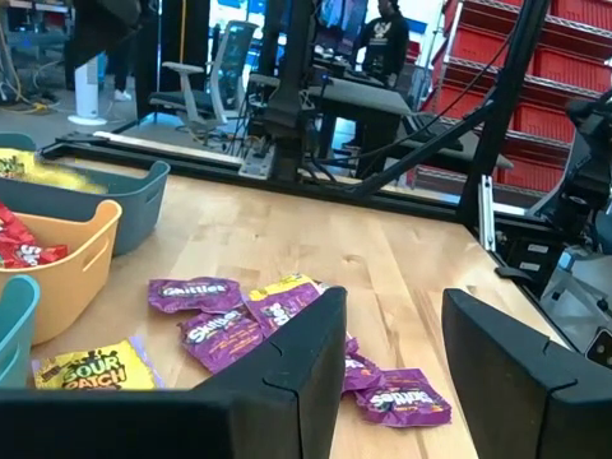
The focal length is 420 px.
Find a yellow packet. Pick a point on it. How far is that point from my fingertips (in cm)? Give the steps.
Where the fingertips would meet: at (402, 306), depth: about 11.0 cm
Yellow packet: at (93, 370), depth: about 29.4 cm
Ahead = object depth - fingertip depth = 29.4 - 11.0 = 18.4 cm
Right of the fingertips: about -20.4 cm
Down from the fingertips: about 7.8 cm
Straight-line distance = sqrt(ahead^2 + right^2 + down^2) = sqrt(18.4^2 + (-20.4)^2 + 7.8^2) = 28.6 cm
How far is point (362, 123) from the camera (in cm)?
122.8
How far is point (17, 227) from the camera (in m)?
0.380
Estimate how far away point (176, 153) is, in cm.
77.4
